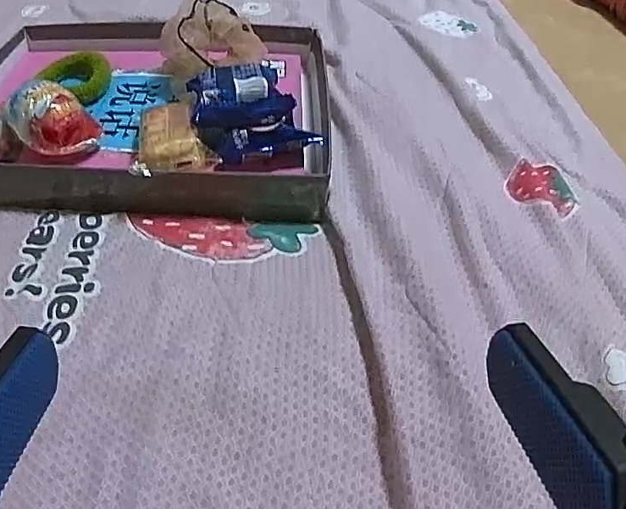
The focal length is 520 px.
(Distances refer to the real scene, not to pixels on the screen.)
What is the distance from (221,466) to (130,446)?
0.04m

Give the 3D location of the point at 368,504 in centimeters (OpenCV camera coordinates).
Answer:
(2.4, 10.3, 19.7)

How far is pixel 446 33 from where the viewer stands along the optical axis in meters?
0.54

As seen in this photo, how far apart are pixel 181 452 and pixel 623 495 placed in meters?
0.18

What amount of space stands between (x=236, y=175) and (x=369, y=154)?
108 mm

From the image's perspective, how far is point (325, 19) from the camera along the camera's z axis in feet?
1.70

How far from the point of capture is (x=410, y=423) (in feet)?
0.73

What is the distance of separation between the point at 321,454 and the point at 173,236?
0.527 ft

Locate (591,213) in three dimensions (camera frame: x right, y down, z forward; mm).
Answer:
(204, -23, 341)

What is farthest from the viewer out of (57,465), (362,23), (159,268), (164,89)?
(362,23)

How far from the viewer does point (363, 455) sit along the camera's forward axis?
213 millimetres

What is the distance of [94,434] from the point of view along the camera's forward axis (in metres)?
0.20

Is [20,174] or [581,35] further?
[581,35]

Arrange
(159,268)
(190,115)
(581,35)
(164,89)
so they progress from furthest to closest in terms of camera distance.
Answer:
(581,35), (164,89), (190,115), (159,268)

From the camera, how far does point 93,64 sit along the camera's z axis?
404 mm

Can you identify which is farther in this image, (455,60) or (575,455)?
(455,60)

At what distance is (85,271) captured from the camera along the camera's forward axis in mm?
277

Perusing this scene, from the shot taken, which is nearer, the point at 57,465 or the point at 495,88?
the point at 57,465

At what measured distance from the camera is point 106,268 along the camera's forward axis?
0.916 feet

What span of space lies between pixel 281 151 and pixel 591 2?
0.76 m

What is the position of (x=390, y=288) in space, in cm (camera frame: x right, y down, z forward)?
(4.2, 1.9, 28.0)

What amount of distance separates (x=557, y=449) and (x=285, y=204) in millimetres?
253

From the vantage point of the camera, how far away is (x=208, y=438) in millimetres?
209
